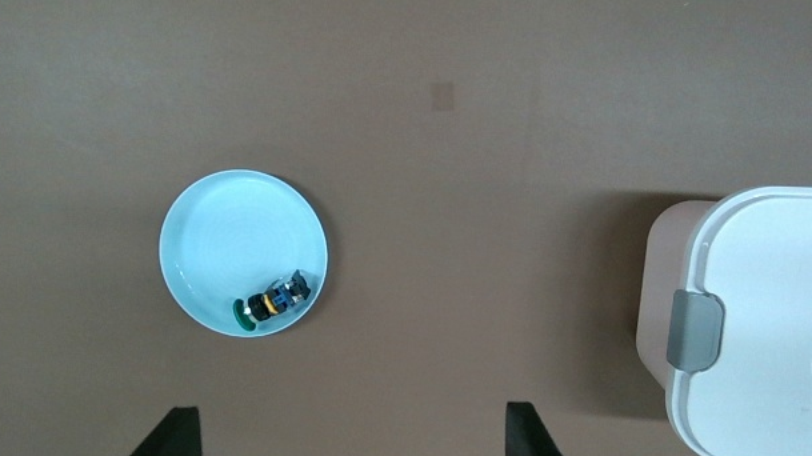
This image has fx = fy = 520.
<question>Looking at this frame, how far are the fingertips from the blue plate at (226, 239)?
a: 2131 mm b: 976 mm c: 205 mm d: 447 mm</question>
<answer>d</answer>
